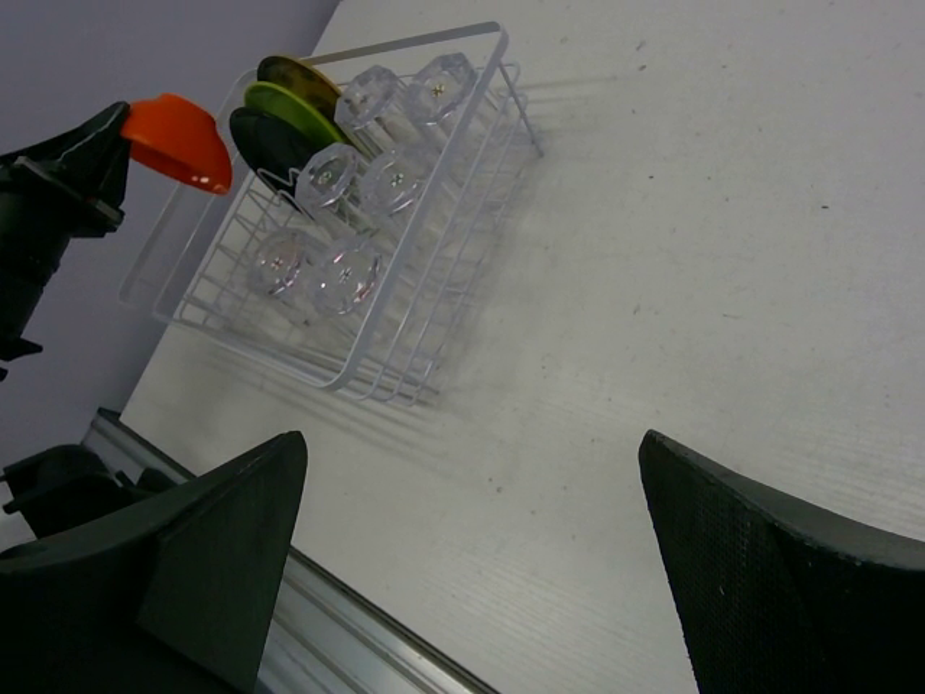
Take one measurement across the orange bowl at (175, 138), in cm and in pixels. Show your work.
Actual span ≈ 6.4 cm
Edges: (167, 175), (199, 107)
Span in the image = √((199 - 167)² + (175 - 107)²) = 75 px
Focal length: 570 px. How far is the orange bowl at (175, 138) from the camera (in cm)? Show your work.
Depth = focal length · actual span / span in the image = 570 · 6.4 / 75 = 48.6 cm
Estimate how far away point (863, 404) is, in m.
0.31
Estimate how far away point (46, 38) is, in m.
0.64
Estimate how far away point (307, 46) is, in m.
0.89
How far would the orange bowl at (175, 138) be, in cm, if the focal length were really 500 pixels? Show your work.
Depth = focal length · actual span / span in the image = 500 · 6.4 / 75 = 42.7 cm
